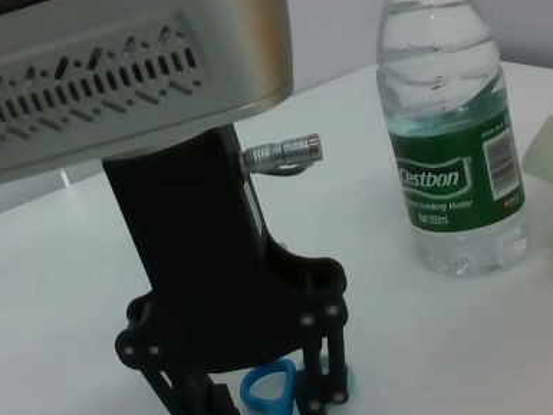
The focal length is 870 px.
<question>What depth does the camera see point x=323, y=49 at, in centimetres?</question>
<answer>~88.3 cm</answer>
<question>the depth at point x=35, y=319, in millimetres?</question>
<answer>~556 mm</answer>
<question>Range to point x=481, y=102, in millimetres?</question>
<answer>~424 mm</answer>
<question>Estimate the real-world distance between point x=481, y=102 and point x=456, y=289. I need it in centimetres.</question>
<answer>~9.6 cm</answer>
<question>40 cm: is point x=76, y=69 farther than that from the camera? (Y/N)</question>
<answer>N</answer>
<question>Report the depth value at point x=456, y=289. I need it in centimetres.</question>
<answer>~45.4 cm</answer>
